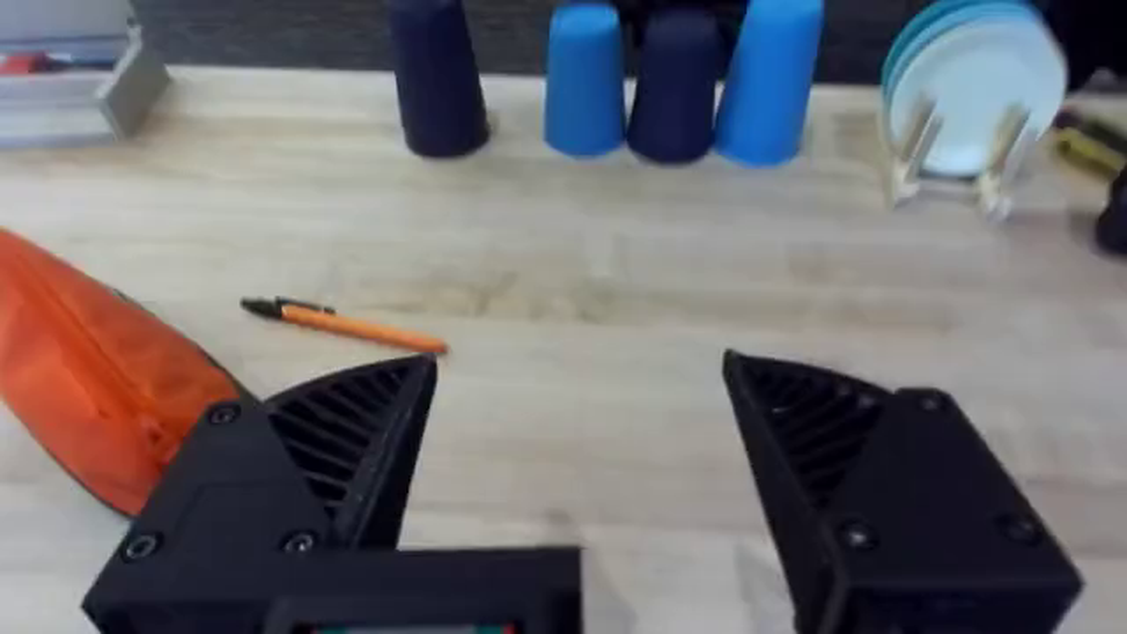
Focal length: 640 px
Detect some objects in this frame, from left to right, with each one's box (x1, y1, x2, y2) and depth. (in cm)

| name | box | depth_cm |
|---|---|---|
| orange pouch | [0, 229, 238, 514] | 29.4 |
| orange pen | [241, 298, 449, 354] | 42.9 |
| dark blue cup | [387, 0, 490, 157] | 51.8 |
| light blue cup | [544, 4, 625, 157] | 52.7 |
| dark blue cup | [627, 9, 722, 164] | 51.9 |
| light blue cup | [715, 0, 824, 167] | 51.3 |
| plate | [886, 21, 1067, 176] | 47.3 |

